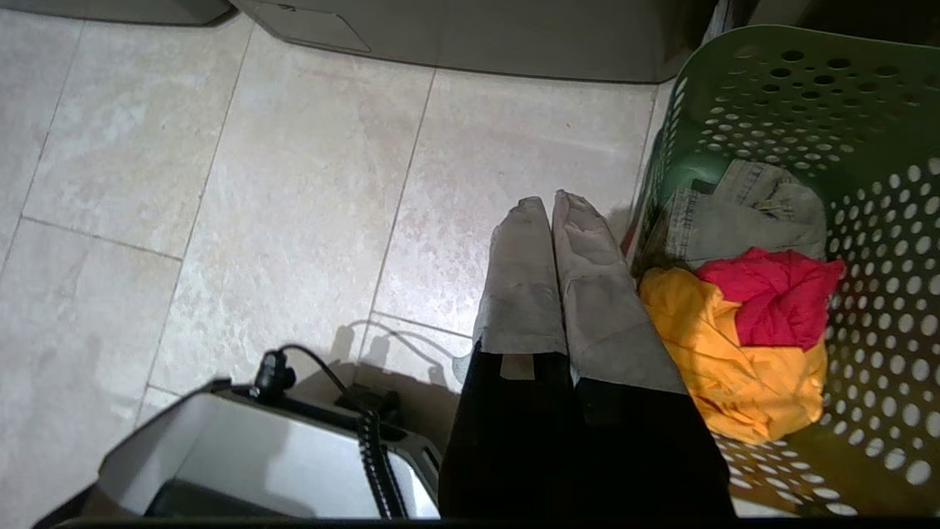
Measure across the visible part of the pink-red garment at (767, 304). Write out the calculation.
Real size: about 10.8 cm
Edge pixels: (764, 345), (772, 252)
Size in the image = sqrt((772 - 764)^2 + (345 - 252)^2) = 93 px
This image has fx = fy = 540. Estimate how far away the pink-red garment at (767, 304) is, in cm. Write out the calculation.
Depth = focal length * real size / size in the image = 540 * 10.8 / 93 = 62.7 cm
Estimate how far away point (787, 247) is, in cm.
64.8
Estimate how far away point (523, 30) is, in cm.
67.8
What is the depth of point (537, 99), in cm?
81.6
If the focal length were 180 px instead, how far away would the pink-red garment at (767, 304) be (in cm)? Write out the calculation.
Depth = focal length * real size / size in the image = 180 * 10.8 / 93 = 20.9 cm
